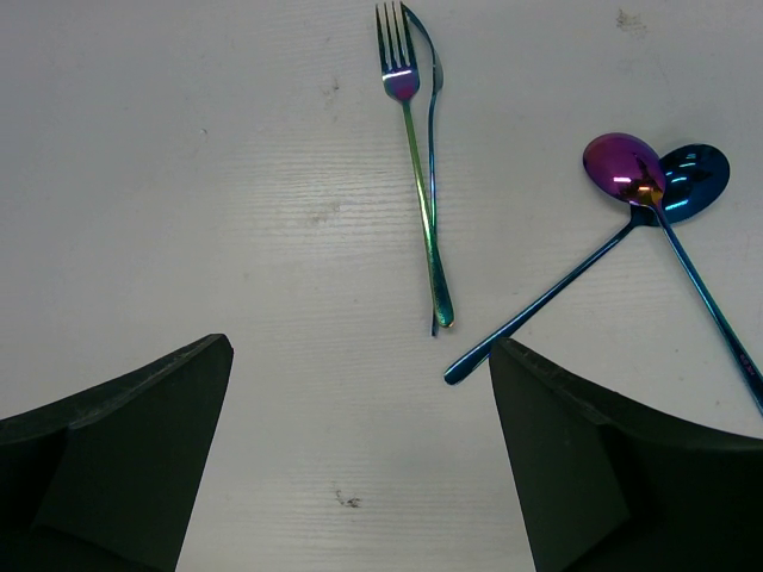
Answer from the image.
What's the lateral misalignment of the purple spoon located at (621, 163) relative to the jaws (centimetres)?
Right by 15.1 centimetres.
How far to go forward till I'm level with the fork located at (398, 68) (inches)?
Roughly 8.8 inches.
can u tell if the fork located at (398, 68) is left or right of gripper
Right.
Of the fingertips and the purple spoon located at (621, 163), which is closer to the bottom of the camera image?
The fingertips.
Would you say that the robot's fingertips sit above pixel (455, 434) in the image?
Yes.
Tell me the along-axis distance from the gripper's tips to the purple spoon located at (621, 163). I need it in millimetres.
Roughly 155 millimetres.
